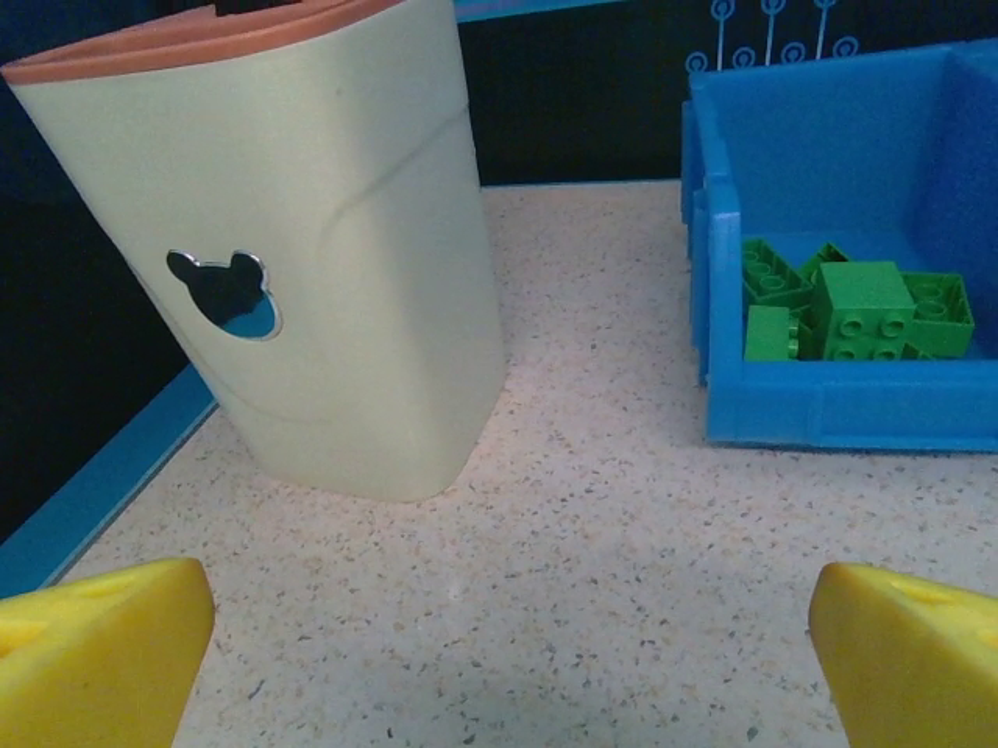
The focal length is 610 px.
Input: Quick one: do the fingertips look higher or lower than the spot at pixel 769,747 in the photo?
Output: higher
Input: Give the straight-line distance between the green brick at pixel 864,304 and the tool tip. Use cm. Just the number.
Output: 23.5
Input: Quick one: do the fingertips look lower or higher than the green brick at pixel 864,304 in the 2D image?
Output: lower
